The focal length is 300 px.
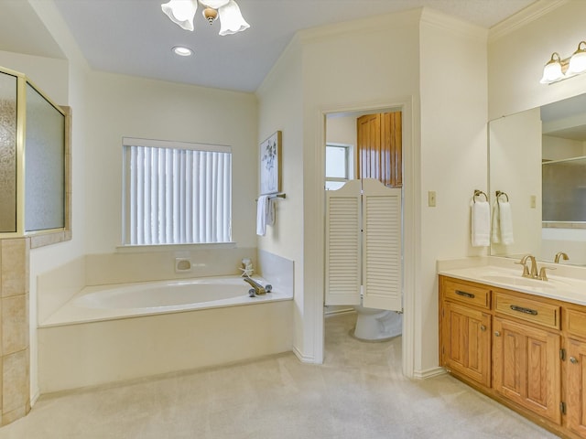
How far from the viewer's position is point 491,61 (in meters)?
2.37

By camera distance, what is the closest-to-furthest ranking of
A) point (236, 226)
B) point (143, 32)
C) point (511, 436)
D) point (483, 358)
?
point (511, 436) < point (483, 358) < point (143, 32) < point (236, 226)

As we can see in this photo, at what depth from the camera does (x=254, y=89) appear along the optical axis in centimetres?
339

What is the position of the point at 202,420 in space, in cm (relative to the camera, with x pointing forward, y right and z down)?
(172, -52, 117)

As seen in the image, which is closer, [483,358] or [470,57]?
[483,358]

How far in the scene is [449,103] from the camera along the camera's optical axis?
2236 millimetres

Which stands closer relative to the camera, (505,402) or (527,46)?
(505,402)

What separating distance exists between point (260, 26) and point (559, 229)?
2571 millimetres

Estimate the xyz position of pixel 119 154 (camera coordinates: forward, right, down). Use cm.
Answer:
(306, -179, -68)

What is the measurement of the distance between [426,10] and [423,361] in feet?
8.19

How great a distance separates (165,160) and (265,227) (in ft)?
4.43

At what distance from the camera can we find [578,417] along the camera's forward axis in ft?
4.79

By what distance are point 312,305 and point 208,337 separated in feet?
2.83

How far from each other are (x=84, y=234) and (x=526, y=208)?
3.88 m

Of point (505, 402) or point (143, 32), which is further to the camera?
point (143, 32)

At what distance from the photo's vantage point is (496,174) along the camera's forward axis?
92.3 inches

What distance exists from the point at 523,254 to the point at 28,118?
3.50 metres

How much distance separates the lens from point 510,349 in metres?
1.77

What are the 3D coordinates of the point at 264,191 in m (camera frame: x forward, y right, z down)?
(3.26, -0.32, -0.31)

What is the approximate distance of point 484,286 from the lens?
1920 millimetres

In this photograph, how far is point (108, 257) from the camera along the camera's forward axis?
3041 millimetres

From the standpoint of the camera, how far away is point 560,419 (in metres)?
1.53

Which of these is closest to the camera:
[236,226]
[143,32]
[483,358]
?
[483,358]
